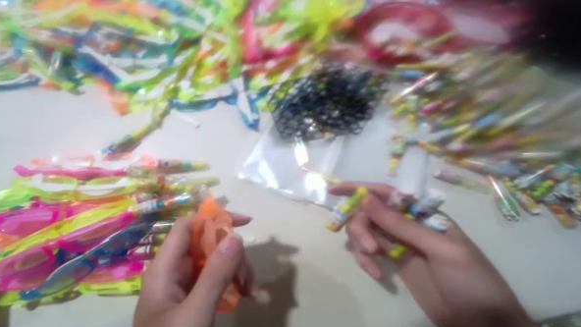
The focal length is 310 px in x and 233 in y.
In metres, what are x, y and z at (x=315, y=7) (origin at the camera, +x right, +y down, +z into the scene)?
(0.038, -0.282, 0.386)

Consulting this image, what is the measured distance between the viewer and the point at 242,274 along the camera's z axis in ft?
0.791

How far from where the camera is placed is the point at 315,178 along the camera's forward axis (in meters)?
0.388

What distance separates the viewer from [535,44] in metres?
0.463

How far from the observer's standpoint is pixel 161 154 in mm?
351

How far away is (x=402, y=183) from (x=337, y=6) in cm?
31.5

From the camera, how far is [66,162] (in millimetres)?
324

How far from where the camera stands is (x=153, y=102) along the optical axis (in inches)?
14.57

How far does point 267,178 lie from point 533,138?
326mm

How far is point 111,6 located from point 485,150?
0.562 metres

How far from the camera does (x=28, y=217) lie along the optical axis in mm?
279

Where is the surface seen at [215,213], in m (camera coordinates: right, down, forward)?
(-0.055, 0.045, 0.232)

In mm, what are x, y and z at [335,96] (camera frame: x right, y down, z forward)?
(56, -114, 396)

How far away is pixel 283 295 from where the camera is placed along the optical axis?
338mm

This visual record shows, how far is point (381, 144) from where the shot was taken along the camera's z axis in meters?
0.417
